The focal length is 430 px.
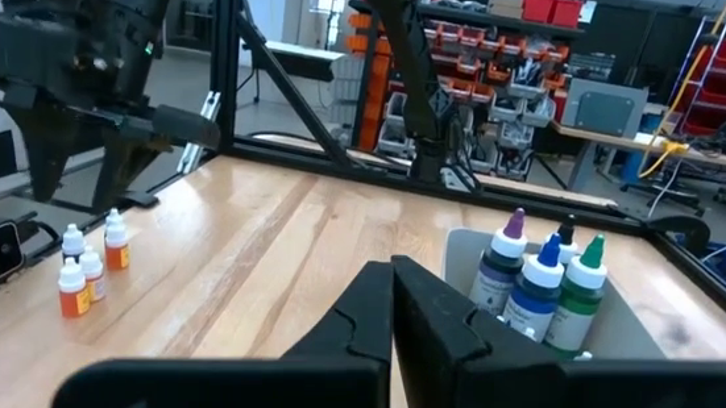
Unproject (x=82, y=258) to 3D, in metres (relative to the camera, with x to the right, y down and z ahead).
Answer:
(-0.225, 0.044, 0.331)

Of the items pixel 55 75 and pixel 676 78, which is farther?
pixel 676 78

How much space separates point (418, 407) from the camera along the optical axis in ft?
0.269

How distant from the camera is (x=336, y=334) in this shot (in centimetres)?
6.5

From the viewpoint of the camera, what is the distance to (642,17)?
11.699 ft

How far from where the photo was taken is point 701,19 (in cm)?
355.3

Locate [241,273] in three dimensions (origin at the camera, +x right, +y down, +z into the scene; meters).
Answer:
(-0.122, 0.069, 0.423)

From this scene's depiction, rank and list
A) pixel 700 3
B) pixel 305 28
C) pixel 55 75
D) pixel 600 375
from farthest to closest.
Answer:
pixel 305 28, pixel 700 3, pixel 55 75, pixel 600 375

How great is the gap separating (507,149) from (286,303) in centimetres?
206.0

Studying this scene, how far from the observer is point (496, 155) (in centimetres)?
225.0

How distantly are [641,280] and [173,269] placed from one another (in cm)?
56.1

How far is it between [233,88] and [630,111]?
2031mm

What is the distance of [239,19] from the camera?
2.097ft

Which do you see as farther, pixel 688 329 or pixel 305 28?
pixel 305 28

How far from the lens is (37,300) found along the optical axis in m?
0.337

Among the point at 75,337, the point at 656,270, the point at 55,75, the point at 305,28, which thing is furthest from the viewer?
the point at 305,28

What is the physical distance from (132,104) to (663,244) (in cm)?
73.2

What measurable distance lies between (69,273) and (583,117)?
2.256 m

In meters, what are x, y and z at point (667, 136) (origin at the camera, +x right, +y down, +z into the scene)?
(1.542, -0.345, 2.188)

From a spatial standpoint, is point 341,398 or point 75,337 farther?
point 75,337

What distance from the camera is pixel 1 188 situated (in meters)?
2.197

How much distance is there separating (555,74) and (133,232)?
2146mm

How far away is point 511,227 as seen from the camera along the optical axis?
0.362m
